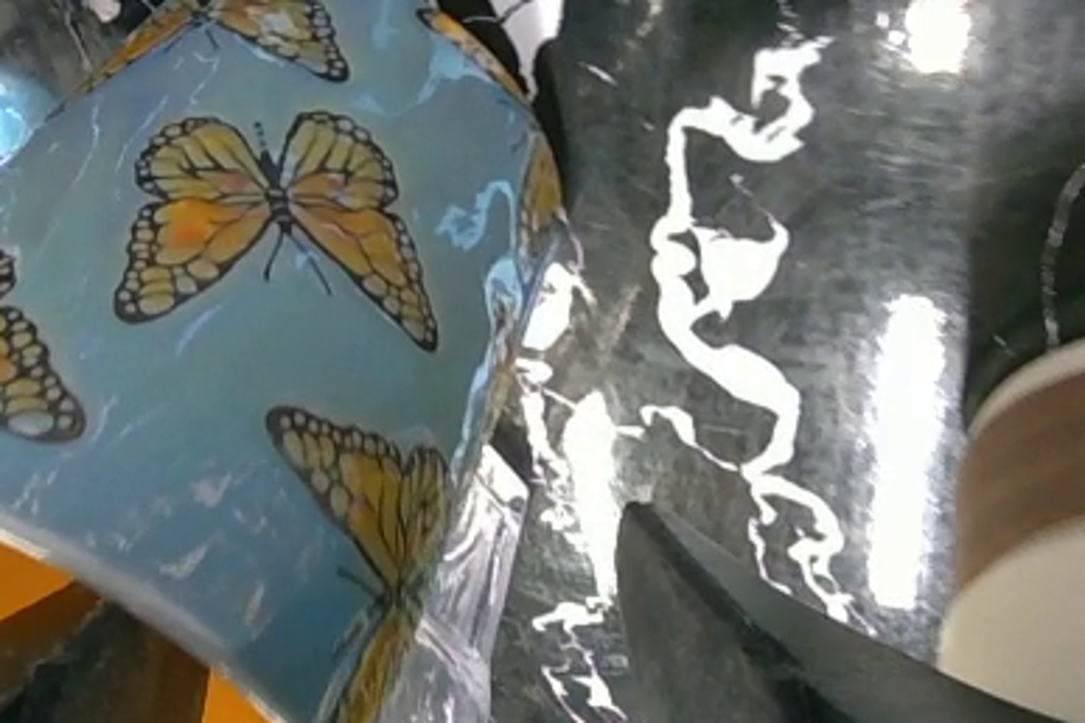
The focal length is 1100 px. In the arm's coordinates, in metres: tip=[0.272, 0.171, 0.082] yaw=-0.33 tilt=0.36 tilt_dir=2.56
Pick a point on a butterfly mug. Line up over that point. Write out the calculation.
Butterfly mug: pixel (189, 365)
Where the gripper would land: (415, 527)
Gap right in the picture ≈ -0.020 m
Gap up in the picture ≈ 0.037 m
Picture right, in the arm's axes = (cos(yaw), sin(yaw)) = (cos(-0.33), sin(-0.33)) = (0.946, -0.324)
Picture up, in the arm's axes = (-sin(yaw), cos(yaw)) = (0.324, 0.946)
Move = gap right × picture right + gap up × picture up = -0.020 × (0.946, -0.324) + 0.037 × (0.324, 0.946) = (-0.007, 0.041) m
Target = tip + move = (0.272, 0.171) + (-0.007, 0.041) = (0.265, 0.212) m
Distance to move = √((-0.007)² + 0.041²) = 0.042 m
Lined up to begin with (within 0.02 m)? 0.042 ≥ 0.02, so no
